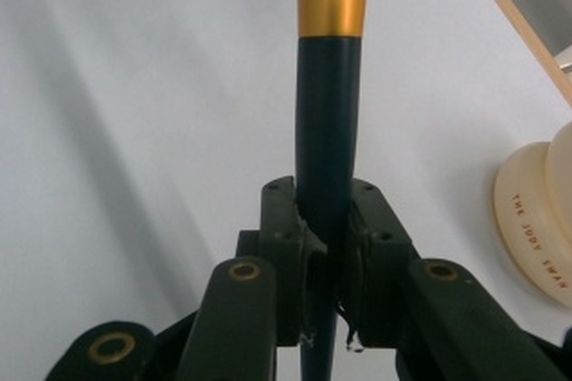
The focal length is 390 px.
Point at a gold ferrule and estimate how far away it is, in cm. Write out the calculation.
Pixel: (331, 6)
Edges: (299, 8), (364, 8)
Size in pixels = 364 - 299 = 65 px
Physical size: about 1.2 cm
Distance = focal length * physical size / size in pixels = 390 * 1.2 / 65 = 7.2 cm
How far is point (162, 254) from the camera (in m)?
0.142
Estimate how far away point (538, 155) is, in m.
0.217
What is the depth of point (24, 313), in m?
0.117
